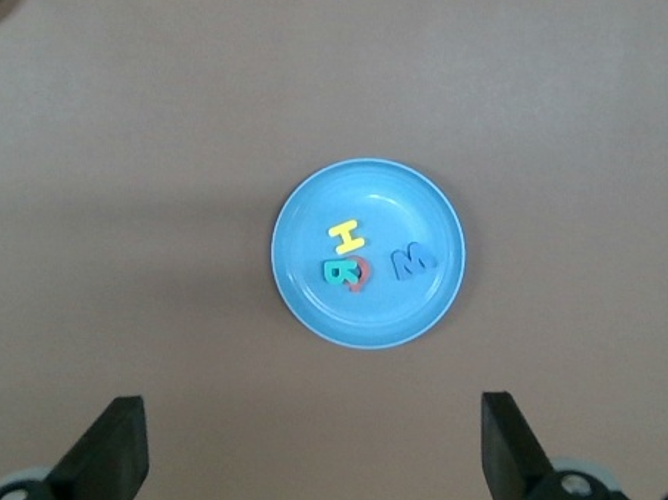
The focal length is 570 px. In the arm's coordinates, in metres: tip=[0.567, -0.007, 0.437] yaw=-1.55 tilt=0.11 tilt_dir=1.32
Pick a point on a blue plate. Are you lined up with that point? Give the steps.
Blue plate: pixel (367, 244)
Where the gripper would land: (381, 214)
Offset right in the picture: about -0.015 m
Offset up in the picture: about -0.031 m
Picture right, in the arm's axes = (cos(yaw), sin(yaw)) = (cos(-1.55), sin(-1.55)) = (0.021, -1.000)
Picture up, in the arm's axes = (-sin(yaw), cos(yaw)) = (1.000, 0.021)
Move = offset right * picture right + offset up * picture up = -0.015 * (0.021, -1.000) + (-0.031) * (1.000, 0.021) = (-0.031, 0.014) m
Target = tip + move = (0.567, -0.007) + (-0.031, 0.014) = (0.536, 0.007) m
Distance to move = sqrt((-0.031)^2 + 0.014^2) = 0.034 m
Lined up (within 0.02 m)? 0.034 >= 0.02, so no
